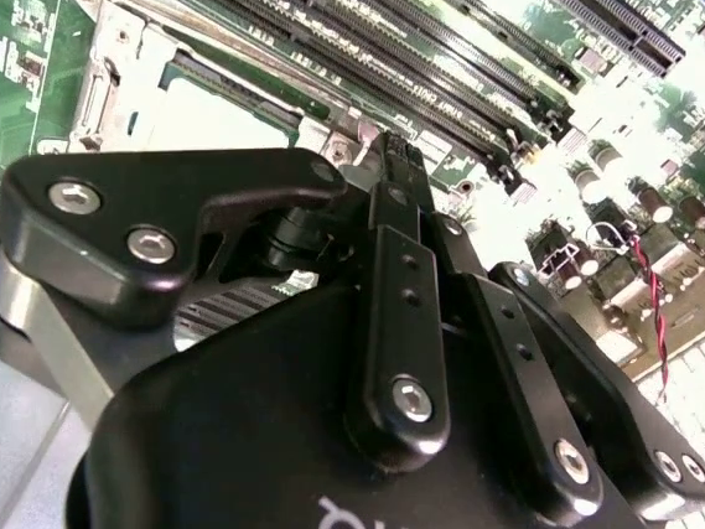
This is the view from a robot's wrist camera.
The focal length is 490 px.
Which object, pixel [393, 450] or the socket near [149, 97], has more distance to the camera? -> the socket near [149, 97]
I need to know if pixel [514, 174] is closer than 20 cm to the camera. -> yes
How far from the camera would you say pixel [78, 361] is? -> approx. 7.0 cm
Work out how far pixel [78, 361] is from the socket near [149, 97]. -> approx. 9.9 cm
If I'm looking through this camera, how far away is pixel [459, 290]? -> approx. 10.7 cm
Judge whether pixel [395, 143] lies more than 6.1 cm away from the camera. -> yes
